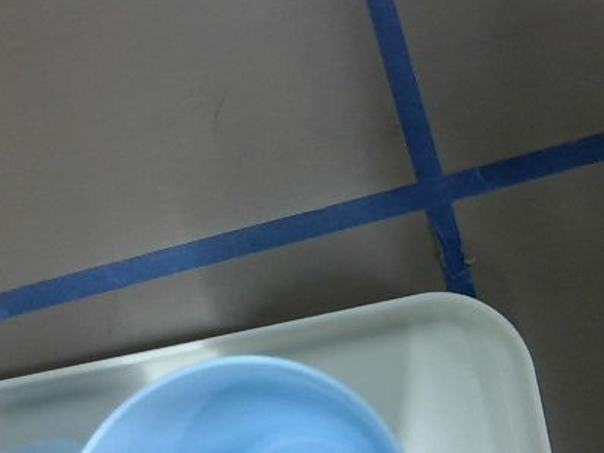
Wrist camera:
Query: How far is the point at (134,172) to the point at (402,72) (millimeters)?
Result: My estimate is 107 millimeters.
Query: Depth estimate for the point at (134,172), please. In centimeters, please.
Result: Somewhere near 26.9 centimeters.
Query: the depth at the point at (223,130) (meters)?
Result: 0.267 meters or so.
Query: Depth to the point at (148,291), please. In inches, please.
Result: Estimated at 10.5 inches.
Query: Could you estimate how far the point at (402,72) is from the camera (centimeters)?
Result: Somewhere near 26.2 centimeters.
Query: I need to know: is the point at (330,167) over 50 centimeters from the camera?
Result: No.
